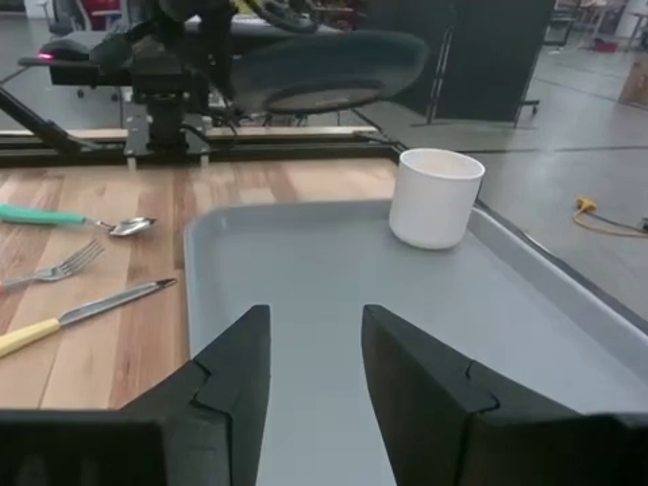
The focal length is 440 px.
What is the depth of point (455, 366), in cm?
7.3
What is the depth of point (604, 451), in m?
0.038
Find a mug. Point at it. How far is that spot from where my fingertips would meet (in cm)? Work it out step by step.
Where the fingertips would meet: at (317, 320), depth ≈ 10.9 cm
Mug: at (436, 199), depth ≈ 44.3 cm
Forward = object depth - fingertip depth = 44.3 - 10.9 = 33.4 cm
Right of the fingertips ≈ 15.3 cm
Down from the fingertips ≈ -6.5 cm
Total distance = √(forward² + right² + down²) = √(33.4² + 15.3² + (-6.5)²) = 37.3 cm
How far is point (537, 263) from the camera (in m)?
0.436
